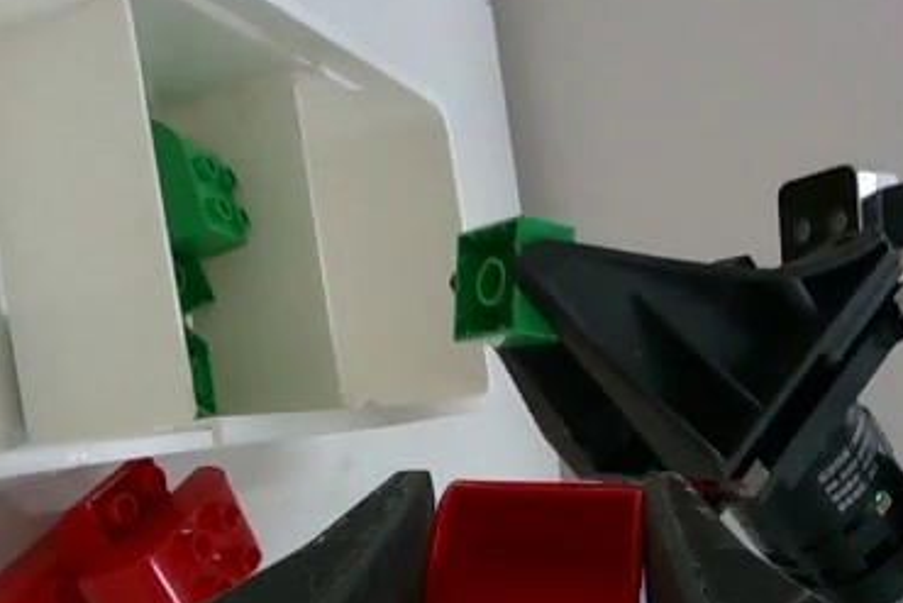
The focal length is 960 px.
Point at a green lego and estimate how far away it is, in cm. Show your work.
Position in the image: (494, 311)
Opposite edges: (507, 342), (518, 218)
Size in the image = √((518 - 507)² + (342 - 218)²) = 124 px
Real size ≈ 3.3 cm
Depth = focal length · real size / size in the image = 960 · 3.3 / 124 = 25.5 cm
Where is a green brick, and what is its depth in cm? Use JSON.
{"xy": [196, 289], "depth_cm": 35.5}
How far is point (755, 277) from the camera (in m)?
0.28
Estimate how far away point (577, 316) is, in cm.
25.2
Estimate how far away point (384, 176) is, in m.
0.43
